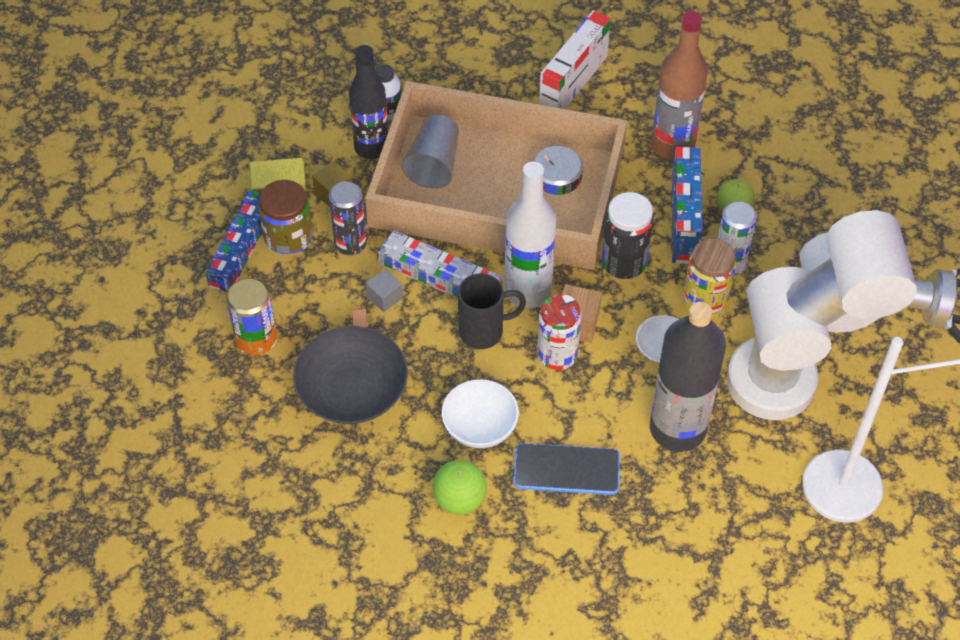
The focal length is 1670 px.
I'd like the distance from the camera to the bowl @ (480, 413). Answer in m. 2.54m
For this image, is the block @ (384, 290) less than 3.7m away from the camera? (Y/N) Y
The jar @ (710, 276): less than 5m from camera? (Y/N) Y
